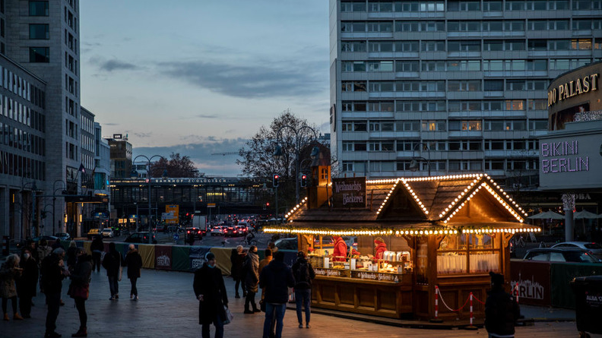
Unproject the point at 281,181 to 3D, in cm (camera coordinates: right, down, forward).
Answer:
(-173, 116, 6549)

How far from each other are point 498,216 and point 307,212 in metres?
6.33

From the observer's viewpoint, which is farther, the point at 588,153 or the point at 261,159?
the point at 261,159

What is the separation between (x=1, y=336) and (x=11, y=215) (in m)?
66.8

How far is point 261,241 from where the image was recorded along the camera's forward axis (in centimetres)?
7502

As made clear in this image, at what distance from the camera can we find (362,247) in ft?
78.3

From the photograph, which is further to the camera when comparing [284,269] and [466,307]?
[466,307]

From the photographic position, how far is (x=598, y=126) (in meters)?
41.5

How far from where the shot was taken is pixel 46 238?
5571 cm

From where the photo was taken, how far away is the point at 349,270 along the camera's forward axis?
823 inches

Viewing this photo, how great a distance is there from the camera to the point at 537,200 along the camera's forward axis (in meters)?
79.3

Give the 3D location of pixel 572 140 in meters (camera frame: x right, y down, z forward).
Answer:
(15.85, -1.64, 42.75)

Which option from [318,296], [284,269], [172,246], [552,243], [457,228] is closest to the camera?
[284,269]

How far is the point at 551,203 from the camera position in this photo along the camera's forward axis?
78.3 metres

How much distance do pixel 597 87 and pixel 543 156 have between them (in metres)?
8.00

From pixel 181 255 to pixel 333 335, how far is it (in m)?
24.6

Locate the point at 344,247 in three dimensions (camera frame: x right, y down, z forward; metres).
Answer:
(1.38, 2.49, 23.01)

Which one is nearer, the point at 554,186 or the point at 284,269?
the point at 284,269

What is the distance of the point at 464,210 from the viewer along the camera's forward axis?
64.1ft

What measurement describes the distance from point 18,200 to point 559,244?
61.4 m

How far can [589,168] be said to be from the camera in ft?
138

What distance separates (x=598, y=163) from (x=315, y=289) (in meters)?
25.7

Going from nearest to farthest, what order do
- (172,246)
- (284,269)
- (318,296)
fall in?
(284,269)
(318,296)
(172,246)
